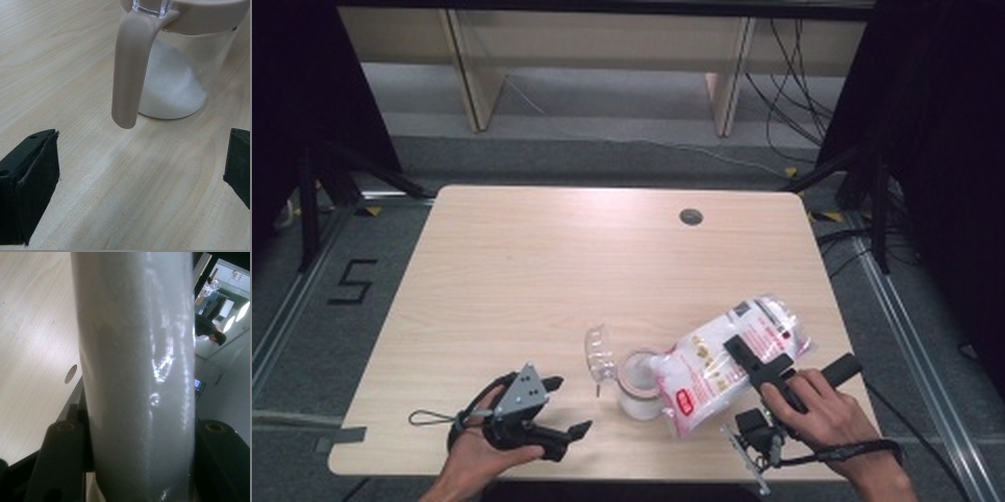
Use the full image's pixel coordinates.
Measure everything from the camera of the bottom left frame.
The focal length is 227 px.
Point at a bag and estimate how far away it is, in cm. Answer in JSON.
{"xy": [135, 366], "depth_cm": 5.9}
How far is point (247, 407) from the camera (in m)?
3.378
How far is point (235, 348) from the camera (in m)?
3.522
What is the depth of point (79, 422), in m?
0.079
